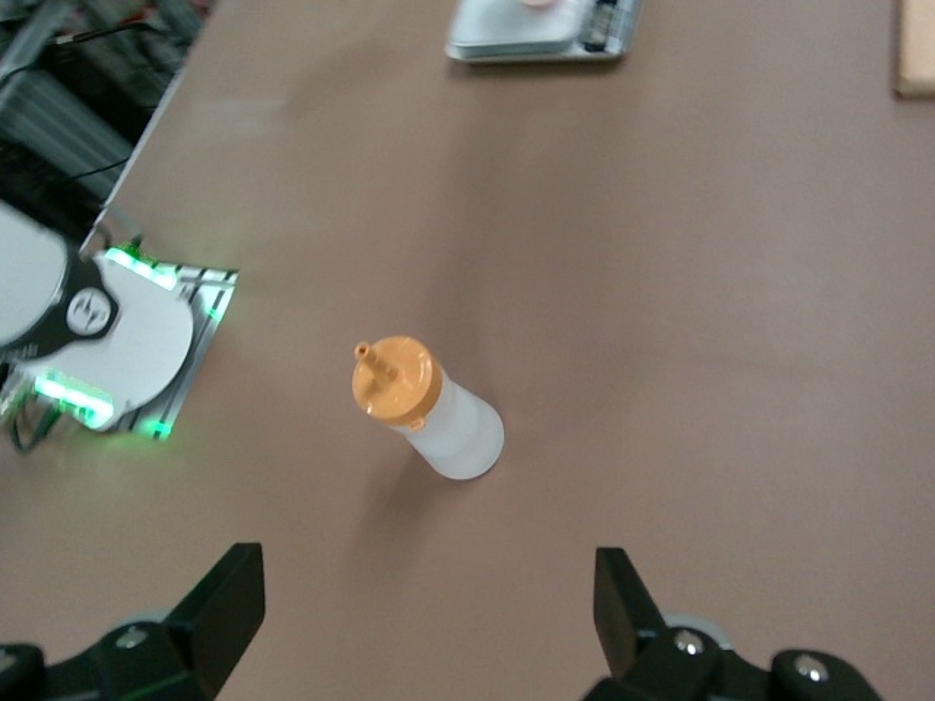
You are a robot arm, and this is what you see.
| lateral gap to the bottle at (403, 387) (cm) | left: 2.8 |
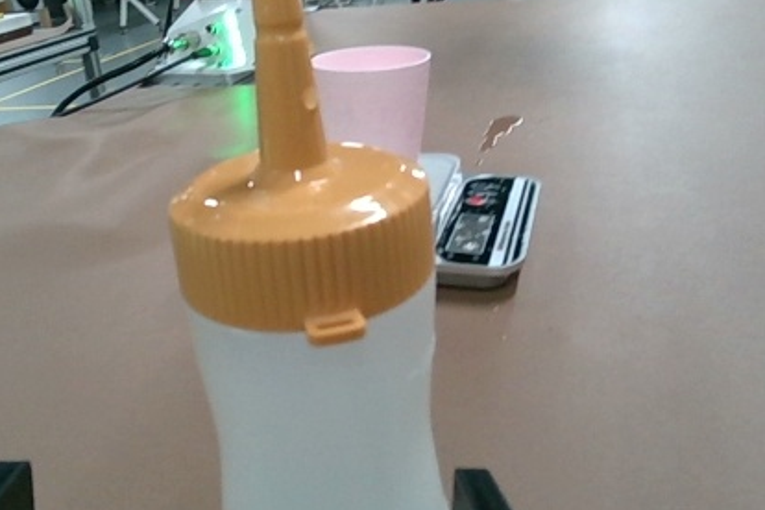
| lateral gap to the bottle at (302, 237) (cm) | right: 1.1 |
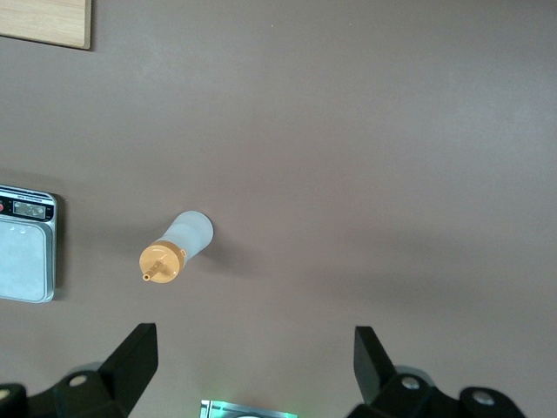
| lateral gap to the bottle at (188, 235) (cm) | left: 12.2 |
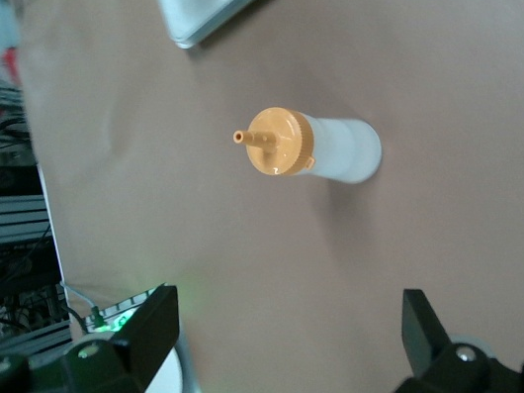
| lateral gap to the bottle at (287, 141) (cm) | left: 1.1 |
